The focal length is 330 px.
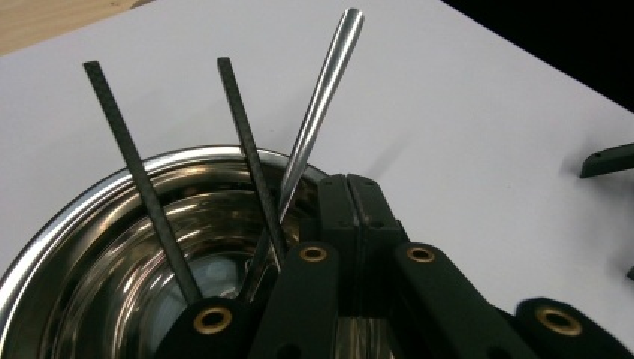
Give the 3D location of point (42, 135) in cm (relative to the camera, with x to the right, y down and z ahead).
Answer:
(-15.5, -2.5, 18.2)

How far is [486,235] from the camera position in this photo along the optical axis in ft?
0.694

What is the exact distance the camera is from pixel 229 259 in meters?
0.158

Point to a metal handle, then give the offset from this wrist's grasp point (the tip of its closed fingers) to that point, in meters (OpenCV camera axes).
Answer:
[317, 112], offset (-0.009, -0.037, 0.029)

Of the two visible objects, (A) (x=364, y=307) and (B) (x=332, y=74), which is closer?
(A) (x=364, y=307)

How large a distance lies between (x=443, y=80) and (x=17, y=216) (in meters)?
0.310

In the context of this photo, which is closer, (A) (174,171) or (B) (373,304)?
(B) (373,304)

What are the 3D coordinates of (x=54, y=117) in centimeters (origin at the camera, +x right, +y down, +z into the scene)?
(-15.5, -3.7, 18.9)

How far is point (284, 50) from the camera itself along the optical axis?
10.37 inches

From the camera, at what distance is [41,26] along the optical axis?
0.760 feet

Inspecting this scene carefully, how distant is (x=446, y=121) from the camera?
0.855 feet

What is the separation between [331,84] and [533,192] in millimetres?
191

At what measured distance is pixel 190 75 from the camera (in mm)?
228

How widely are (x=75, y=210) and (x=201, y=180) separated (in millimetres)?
46

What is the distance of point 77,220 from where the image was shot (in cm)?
11.5

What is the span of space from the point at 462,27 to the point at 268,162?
306mm

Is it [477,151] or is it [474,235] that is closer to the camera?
[474,235]

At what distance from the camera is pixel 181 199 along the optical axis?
0.471 feet
